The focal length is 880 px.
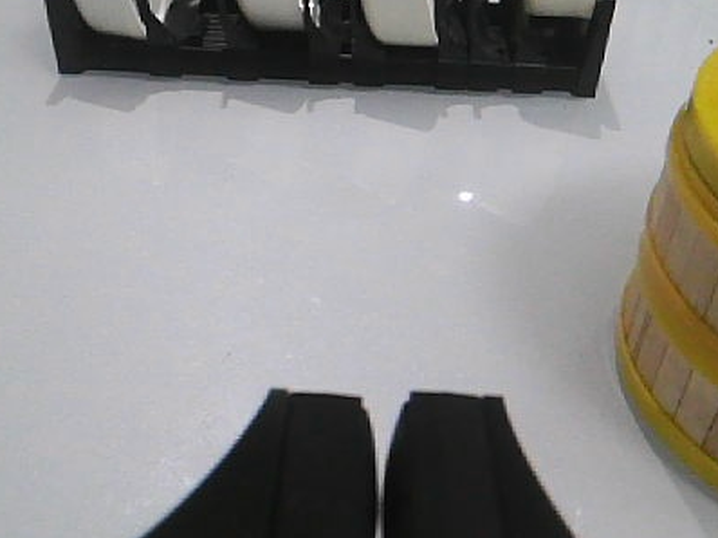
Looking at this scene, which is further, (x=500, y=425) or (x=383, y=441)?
(x=383, y=441)

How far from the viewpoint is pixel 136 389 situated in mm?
436

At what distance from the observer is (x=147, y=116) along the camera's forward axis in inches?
24.61

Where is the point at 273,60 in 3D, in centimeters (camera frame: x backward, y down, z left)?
(-65.6, -15.5, 6.3)

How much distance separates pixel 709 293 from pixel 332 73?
14.70 inches

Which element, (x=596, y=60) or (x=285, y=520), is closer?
(x=285, y=520)

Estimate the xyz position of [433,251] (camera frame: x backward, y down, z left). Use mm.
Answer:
(-524, -10, -45)

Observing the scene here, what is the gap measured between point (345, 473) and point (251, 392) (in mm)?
345

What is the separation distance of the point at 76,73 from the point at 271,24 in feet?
0.490

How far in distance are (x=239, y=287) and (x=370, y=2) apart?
253mm

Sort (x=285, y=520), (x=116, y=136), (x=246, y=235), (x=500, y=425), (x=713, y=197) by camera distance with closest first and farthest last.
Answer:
(x=285, y=520) → (x=500, y=425) → (x=713, y=197) → (x=246, y=235) → (x=116, y=136)

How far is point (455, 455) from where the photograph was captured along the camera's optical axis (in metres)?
0.102

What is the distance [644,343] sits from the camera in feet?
1.384

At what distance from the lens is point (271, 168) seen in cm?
58.3

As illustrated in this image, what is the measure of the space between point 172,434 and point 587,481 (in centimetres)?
19.3

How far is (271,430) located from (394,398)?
0.336 metres

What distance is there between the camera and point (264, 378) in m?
0.445

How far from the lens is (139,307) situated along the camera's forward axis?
0.478 metres

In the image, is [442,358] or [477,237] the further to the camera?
[477,237]

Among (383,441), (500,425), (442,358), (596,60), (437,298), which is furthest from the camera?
(596,60)

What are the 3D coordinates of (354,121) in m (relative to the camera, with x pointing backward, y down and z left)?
(-0.631, -0.105, 0.003)

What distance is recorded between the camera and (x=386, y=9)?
0.630 metres

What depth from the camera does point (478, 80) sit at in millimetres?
659
